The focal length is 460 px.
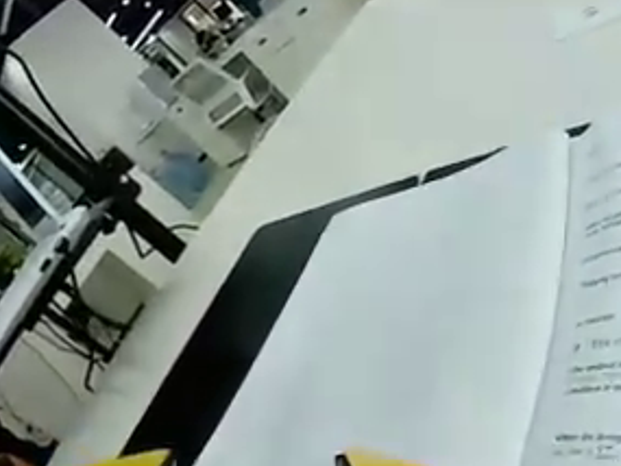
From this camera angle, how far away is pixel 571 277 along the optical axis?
6.05 inches

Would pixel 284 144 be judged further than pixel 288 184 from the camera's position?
Yes

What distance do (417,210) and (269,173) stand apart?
0.963 feet

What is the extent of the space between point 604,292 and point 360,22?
31.27 inches

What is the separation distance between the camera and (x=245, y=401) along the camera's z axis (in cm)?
24.8

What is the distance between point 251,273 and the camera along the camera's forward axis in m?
0.369

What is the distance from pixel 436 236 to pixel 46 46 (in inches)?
188.98

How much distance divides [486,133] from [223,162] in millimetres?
3378

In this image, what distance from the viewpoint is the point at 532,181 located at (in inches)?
8.11

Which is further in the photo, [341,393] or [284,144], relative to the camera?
[284,144]

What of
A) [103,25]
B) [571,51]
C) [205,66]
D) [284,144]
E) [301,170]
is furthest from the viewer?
[103,25]

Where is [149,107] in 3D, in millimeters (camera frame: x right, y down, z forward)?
(-1378, -1115, 3747)

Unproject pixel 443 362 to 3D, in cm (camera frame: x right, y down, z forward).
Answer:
(5.4, 5.0, 17.3)

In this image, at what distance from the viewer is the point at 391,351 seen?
200mm

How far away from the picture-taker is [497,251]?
19.4 cm

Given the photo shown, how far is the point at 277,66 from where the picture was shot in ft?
8.802

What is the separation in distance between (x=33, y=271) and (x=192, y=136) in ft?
10.405

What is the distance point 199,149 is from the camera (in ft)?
12.482

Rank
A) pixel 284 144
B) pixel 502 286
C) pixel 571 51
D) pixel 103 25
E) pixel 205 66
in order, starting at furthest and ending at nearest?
pixel 103 25 → pixel 205 66 → pixel 284 144 → pixel 571 51 → pixel 502 286

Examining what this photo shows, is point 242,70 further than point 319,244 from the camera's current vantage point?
Yes

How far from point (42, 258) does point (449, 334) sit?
0.391 metres

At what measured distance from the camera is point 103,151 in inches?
153.73

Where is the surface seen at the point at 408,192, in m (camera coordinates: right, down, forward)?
(0.062, -0.026, 0.286)
